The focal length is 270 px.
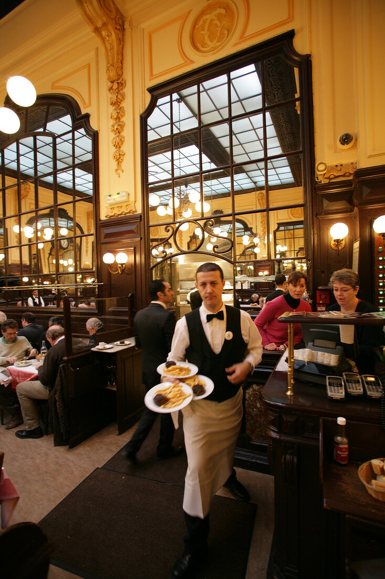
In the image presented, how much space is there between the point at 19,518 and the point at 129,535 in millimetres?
980

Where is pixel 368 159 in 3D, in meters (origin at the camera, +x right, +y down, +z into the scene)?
(2.24, -1.65, 3.38)

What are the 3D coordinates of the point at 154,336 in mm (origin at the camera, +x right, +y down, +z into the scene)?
(-417, 511, 2895)

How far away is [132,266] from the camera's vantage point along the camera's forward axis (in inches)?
203

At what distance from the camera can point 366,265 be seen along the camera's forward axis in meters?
3.30

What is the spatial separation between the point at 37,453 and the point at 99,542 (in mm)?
1616

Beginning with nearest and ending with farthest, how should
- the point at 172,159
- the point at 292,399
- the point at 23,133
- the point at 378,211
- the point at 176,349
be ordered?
1. the point at 292,399
2. the point at 176,349
3. the point at 378,211
4. the point at 172,159
5. the point at 23,133

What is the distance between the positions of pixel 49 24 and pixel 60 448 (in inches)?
327

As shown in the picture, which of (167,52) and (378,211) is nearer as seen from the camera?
(378,211)

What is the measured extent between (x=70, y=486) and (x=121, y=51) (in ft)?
23.2

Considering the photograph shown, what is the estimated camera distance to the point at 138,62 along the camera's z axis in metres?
5.16

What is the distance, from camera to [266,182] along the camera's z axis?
421 cm

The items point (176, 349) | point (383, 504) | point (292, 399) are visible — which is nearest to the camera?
point (383, 504)

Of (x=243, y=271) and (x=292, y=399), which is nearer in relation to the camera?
(x=292, y=399)

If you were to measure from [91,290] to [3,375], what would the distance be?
17.1ft

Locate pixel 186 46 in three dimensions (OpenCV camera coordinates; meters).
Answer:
(-0.11, -4.34, 4.76)

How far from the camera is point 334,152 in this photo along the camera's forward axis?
3.63 m

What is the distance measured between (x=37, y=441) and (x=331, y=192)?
16.7 feet

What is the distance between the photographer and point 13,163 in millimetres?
9805

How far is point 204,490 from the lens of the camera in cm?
170

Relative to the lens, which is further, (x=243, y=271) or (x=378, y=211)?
(x=243, y=271)

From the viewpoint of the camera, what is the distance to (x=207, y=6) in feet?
14.9

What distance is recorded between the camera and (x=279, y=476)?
5.19 ft
